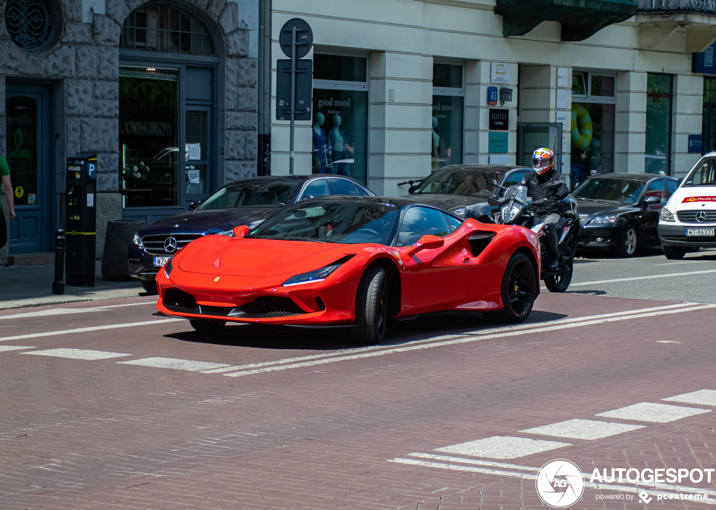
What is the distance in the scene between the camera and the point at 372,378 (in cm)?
771

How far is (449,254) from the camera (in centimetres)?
993

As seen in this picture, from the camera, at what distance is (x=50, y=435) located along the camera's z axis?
5.96 metres

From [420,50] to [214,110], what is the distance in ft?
18.5

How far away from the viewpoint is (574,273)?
16.7m

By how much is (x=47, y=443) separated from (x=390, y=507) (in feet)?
6.80

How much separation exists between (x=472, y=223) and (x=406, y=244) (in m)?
1.13

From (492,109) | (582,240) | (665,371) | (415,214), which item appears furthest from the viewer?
(492,109)

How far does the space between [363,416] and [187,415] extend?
41.1 inches

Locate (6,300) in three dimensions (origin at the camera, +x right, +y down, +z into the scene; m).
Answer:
(-4.05, 0.53, 12.55)

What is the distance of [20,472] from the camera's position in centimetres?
520

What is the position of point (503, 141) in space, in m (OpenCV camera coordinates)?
(3.53, -2.74, 26.38)

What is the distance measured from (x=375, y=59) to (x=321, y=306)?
50.7 ft

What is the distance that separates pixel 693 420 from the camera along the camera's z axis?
6520 millimetres

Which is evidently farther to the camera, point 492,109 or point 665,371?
point 492,109

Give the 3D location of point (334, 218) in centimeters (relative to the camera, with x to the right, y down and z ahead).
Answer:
(-21, -32, 966)

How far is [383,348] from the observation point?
9039 mm

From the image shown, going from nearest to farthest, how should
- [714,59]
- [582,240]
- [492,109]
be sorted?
1. [582,240]
2. [492,109]
3. [714,59]

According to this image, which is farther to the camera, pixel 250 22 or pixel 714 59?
pixel 714 59

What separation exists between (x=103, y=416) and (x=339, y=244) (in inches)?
127

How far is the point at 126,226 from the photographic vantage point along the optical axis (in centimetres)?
1459

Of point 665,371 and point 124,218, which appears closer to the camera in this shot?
point 665,371

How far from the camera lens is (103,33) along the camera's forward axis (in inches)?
707
